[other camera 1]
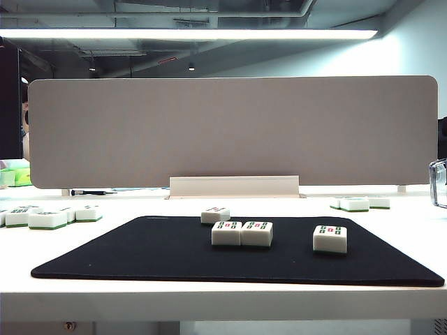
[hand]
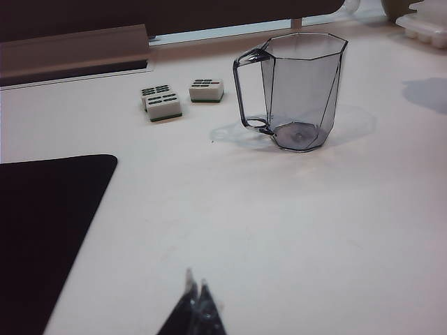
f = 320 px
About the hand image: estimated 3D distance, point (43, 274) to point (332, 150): 11.4 inches
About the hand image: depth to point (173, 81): 21.1 inches
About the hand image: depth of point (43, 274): 9.7 inches
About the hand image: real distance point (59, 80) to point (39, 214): 14.8 inches
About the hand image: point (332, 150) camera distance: 13.4 inches
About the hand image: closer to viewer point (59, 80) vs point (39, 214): point (39, 214)
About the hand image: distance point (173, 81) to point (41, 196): 11.5 inches
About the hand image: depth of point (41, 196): 12.7 inches
